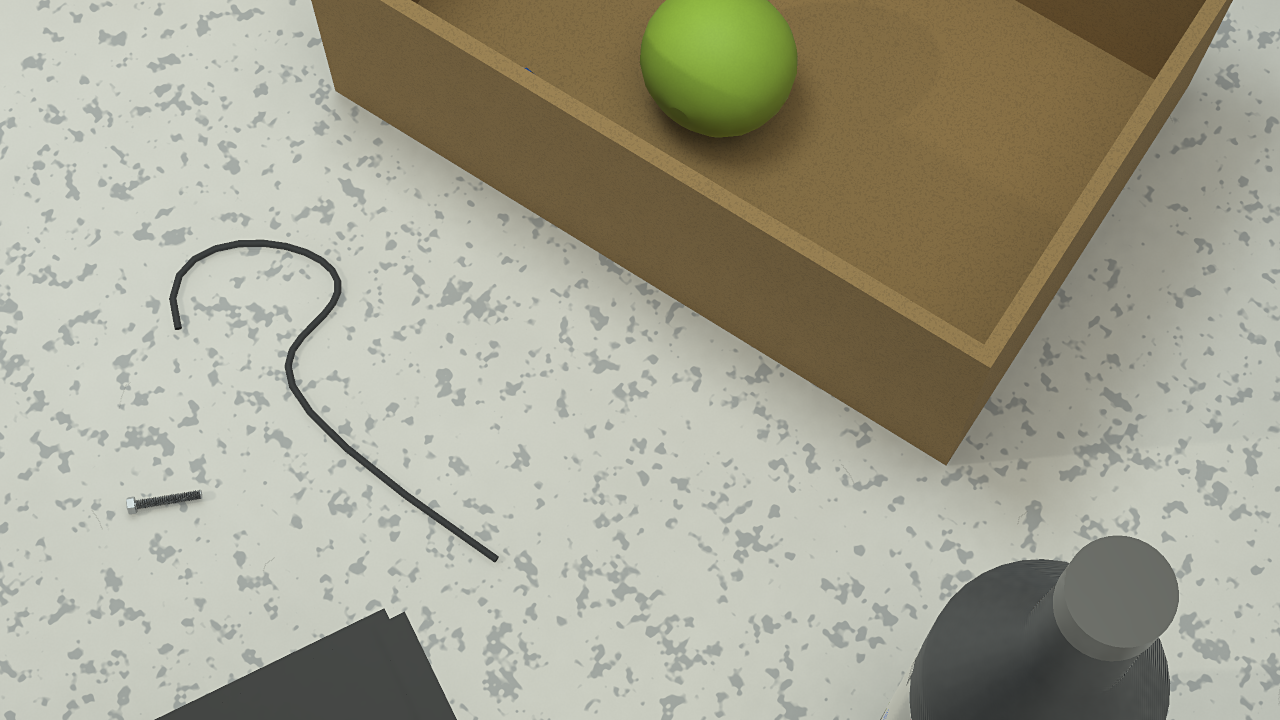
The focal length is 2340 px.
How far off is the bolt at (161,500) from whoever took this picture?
92.3 centimeters
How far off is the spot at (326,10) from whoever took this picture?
91.1 centimeters
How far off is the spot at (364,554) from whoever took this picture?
92.1 centimeters
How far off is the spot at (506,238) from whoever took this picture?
96.6 centimeters
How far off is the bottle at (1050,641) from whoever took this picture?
63.8 centimeters
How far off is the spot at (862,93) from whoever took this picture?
98.5 centimeters
